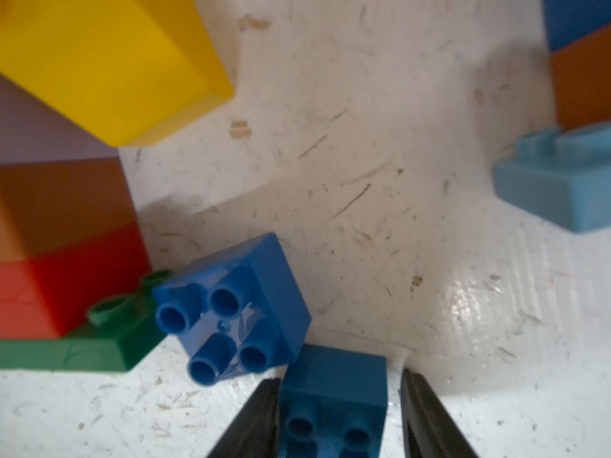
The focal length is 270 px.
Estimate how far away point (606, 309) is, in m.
0.086
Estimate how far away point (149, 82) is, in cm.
6.1
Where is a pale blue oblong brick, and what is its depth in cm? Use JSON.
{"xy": [601, 190], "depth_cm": 4.8}
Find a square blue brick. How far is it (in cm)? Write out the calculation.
Location: (334, 402)
Edge pixels: (278, 408), (383, 425)
Size in pixels = sqrt((383 - 278)^2 + (425 - 408)^2) = 106 px
Physical size ≈ 3.2 cm
Depth = focal length * physical size / size in pixels = 270 * 3.2 / 106 = 8.2 cm
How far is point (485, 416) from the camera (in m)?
0.102
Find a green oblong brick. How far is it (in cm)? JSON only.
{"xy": [37, 355], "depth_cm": 6.7}
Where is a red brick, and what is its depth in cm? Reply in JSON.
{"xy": [25, 296], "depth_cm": 6.3}
